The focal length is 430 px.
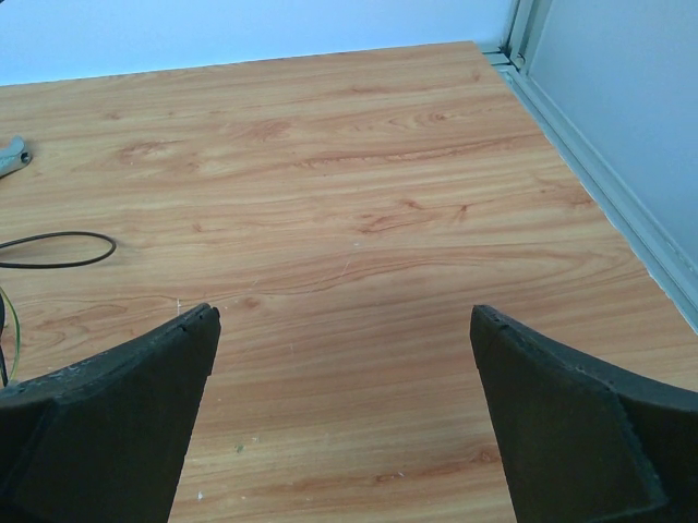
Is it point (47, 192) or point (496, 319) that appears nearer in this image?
point (496, 319)

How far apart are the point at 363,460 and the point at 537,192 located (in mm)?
239

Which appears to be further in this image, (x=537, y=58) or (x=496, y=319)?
(x=537, y=58)

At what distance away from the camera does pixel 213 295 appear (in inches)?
10.83

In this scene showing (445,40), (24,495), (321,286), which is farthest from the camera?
(445,40)

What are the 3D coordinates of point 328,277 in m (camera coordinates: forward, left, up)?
(0.282, 0.011, -0.012)

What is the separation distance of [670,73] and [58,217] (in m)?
0.489

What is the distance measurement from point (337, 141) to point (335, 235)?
11.5 centimetres

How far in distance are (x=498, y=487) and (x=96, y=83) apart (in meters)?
0.527

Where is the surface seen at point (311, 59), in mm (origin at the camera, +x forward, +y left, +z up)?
(481, 39, 227)

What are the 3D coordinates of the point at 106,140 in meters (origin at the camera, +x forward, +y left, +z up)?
(0.391, 0.223, 0.111)

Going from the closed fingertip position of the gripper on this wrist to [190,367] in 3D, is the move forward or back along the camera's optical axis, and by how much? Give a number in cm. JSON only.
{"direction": "back", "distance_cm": 2.6}

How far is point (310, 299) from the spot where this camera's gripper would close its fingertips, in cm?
12.4

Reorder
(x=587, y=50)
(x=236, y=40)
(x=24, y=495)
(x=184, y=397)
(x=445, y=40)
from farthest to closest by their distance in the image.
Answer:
(x=445, y=40) > (x=236, y=40) > (x=587, y=50) > (x=184, y=397) > (x=24, y=495)

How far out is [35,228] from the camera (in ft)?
1.049

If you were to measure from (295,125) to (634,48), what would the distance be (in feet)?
0.986

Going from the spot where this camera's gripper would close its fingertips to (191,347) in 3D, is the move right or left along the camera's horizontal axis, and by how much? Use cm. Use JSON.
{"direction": "left", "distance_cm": 3.9}

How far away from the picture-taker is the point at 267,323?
261 mm

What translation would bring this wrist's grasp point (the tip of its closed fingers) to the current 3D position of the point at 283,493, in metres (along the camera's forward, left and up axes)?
(0.051, 0.023, -0.092)

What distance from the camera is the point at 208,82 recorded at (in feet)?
1.488

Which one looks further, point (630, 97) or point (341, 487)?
point (630, 97)

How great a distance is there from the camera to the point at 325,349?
0.248 m

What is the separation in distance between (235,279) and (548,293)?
20.3 cm

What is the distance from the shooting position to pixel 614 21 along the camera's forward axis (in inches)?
14.80

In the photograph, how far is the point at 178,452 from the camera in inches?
4.54

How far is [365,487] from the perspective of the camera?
0.201 m

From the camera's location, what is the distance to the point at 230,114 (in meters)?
0.412
